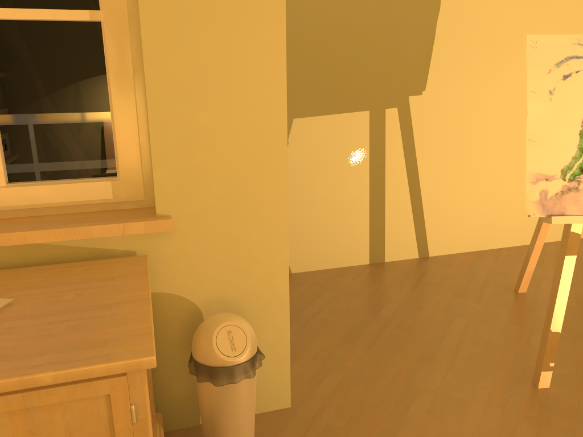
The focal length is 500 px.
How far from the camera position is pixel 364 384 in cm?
218

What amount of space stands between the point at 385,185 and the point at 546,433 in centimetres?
194

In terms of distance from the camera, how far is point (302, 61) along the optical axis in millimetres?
3110

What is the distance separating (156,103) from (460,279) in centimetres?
243

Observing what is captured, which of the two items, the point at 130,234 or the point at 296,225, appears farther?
the point at 296,225

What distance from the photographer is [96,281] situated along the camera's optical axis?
1.46 m

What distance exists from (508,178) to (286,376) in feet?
8.49

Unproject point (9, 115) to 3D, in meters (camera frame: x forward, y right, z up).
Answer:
(1.63, -0.91, 0.33)

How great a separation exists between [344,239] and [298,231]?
35cm

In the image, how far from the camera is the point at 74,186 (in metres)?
1.71

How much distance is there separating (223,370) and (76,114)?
0.97 meters

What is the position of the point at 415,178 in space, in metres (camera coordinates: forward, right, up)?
(3.54, 0.87, 0.28)

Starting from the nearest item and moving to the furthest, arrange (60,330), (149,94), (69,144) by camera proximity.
(60,330), (149,94), (69,144)

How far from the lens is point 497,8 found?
3400 mm

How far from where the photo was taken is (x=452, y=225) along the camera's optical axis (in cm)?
374

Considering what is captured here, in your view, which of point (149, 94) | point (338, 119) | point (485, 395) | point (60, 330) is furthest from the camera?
point (338, 119)

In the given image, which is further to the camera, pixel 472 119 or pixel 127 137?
pixel 472 119

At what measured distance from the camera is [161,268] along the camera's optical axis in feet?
5.72

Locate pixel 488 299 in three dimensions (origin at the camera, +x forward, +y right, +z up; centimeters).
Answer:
(301, 117, -48)

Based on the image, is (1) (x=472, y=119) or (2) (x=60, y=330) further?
(1) (x=472, y=119)

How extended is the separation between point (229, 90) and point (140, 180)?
448 millimetres

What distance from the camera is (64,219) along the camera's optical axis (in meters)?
1.67

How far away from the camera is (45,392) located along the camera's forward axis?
1027mm
